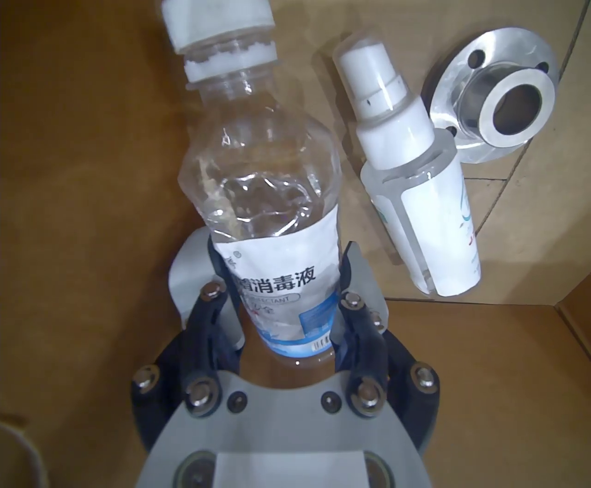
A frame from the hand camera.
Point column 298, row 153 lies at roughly eight centimetres from the camera.
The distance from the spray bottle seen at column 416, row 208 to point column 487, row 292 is thirteen centimetres.
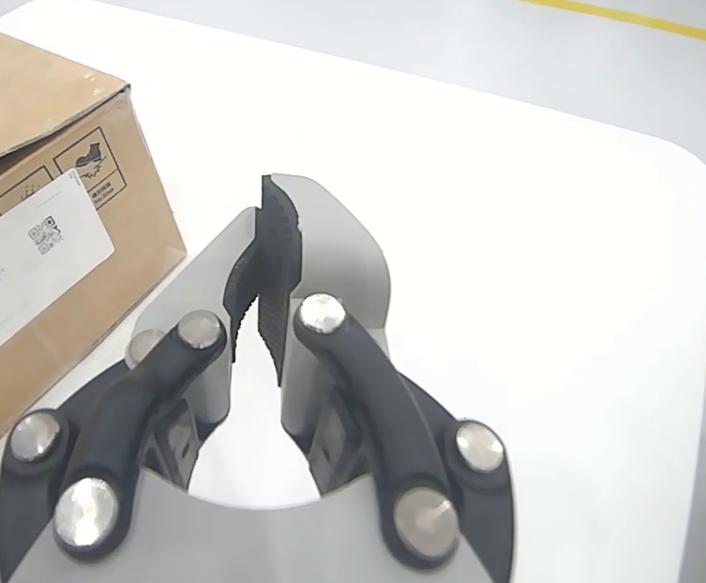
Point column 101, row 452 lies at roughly six centimetres from the camera.
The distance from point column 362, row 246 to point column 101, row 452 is six centimetres.
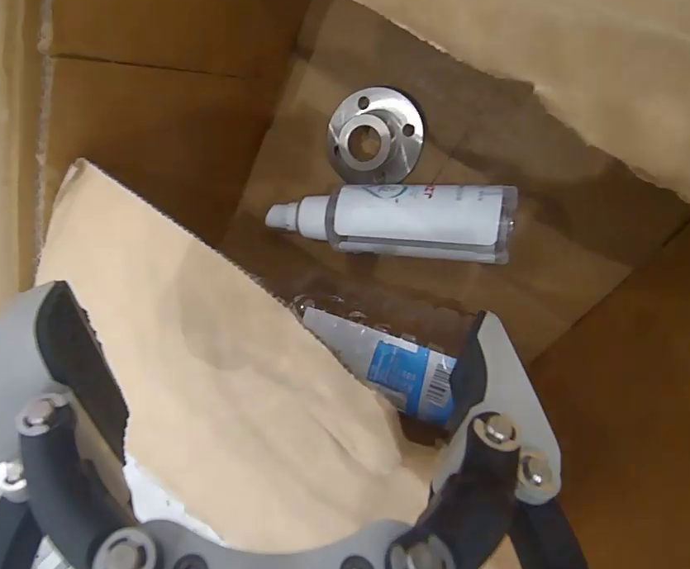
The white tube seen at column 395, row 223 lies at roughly twenty-two centimetres from the camera.
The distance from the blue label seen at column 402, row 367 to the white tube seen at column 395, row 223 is eight centimetres.
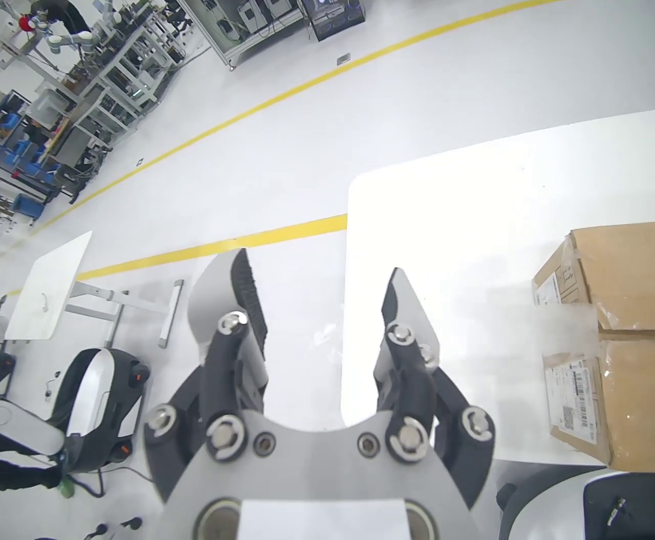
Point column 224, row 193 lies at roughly one hundred ninety-three centimetres from the camera.
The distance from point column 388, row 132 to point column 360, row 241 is one hundred twenty-three centimetres.
